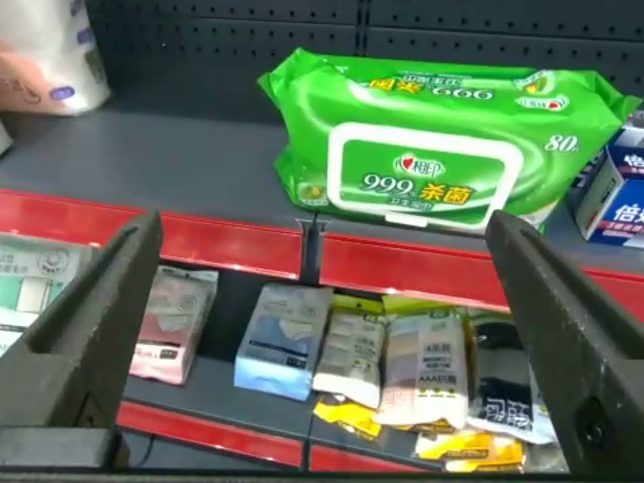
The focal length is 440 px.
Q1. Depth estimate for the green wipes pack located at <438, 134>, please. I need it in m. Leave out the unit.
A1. 0.269

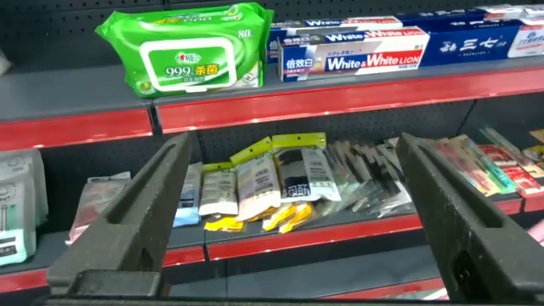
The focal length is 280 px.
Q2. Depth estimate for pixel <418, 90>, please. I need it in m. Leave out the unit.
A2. 0.438

